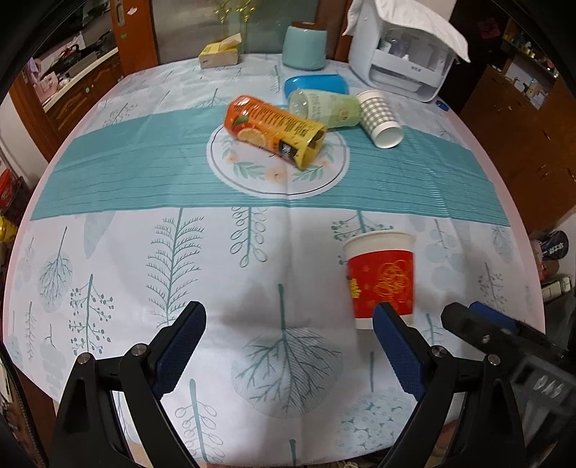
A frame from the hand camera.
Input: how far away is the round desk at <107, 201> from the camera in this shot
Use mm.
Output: I'd estimate 230 millimeters.
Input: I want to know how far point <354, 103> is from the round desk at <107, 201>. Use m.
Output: 0.392 meters or so.
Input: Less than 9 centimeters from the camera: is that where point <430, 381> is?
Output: Yes.
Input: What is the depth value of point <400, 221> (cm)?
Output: I'd say 25.8 centimeters.
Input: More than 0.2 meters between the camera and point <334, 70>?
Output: Yes.
